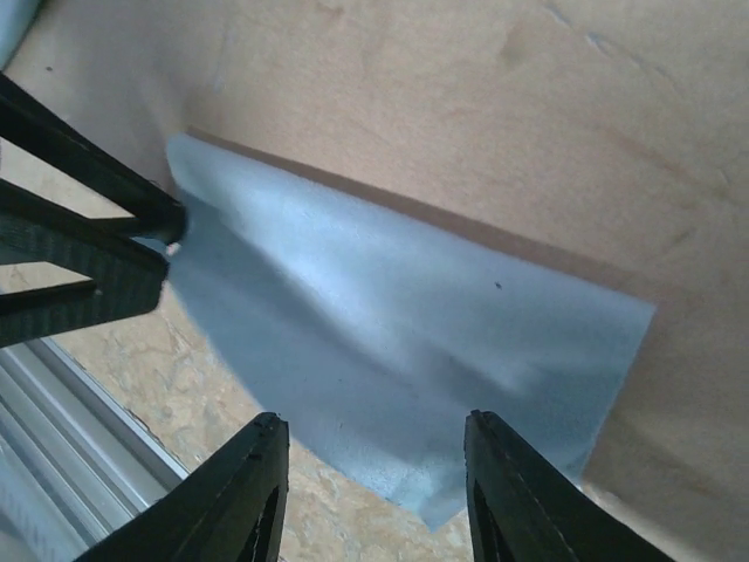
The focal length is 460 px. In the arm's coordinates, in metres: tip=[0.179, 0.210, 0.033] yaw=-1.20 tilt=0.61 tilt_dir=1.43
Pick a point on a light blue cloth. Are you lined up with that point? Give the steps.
Light blue cloth: pixel (370, 324)
Spot straight below the gripper: (426, 397)
Error right in the image ≈ -0.017 m
Error up in the image ≈ 0.017 m
Image right, in the arm's axes = (cos(yaw), sin(yaw)) = (cos(-1.20), sin(-1.20)) = (0.362, -0.932)
Image up, in the arm's axes = (-sin(yaw), cos(yaw)) = (0.932, 0.362)
Move = error right × image right + error up × image up = -0.017 × (0.362, -0.932) + 0.017 × (0.932, 0.362) = (0.010, 0.022) m
Target = tip + move = (0.179, 0.210) + (0.010, 0.022) = (0.189, 0.232) m
Length of the move = √(0.010² + 0.022²) = 0.024 m
Lined up (within 0.02 m)? 0.024 ≥ 0.02, so no
